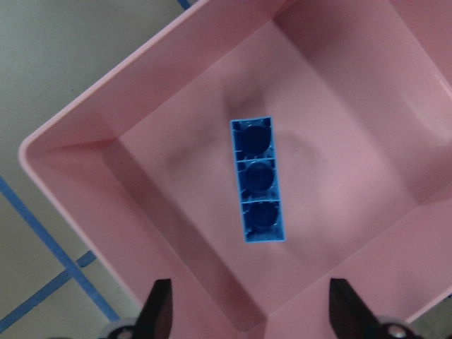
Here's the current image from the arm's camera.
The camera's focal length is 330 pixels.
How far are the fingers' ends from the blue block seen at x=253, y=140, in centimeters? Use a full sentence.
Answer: Distance from the claw tips to the blue block seen at x=253, y=140 is estimated at 13.1 cm.
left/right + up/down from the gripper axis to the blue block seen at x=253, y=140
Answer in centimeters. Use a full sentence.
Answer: To line the gripper up with the blue block seen at x=253, y=140 in its own frame, it should move 0.7 cm to the right and 6.9 cm up.
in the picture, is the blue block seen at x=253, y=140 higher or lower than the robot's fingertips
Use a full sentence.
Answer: In the picture, the blue block seen at x=253, y=140 appears higher than the robot's fingertips.
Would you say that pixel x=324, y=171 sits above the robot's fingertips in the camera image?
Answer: Yes.
